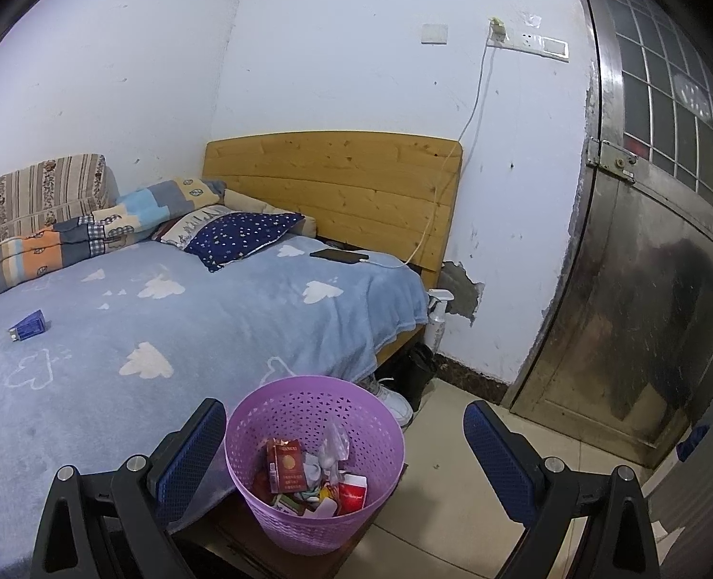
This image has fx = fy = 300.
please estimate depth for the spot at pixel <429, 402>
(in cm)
About 87.0 cm.

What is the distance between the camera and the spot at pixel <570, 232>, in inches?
About 25.6 in.

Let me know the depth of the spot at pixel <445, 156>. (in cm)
About 75.0 cm.

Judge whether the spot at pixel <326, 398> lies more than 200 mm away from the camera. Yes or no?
Yes.

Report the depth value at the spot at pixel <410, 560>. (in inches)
About 15.7 in.

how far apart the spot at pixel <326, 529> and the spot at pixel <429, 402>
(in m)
About 0.704 m.

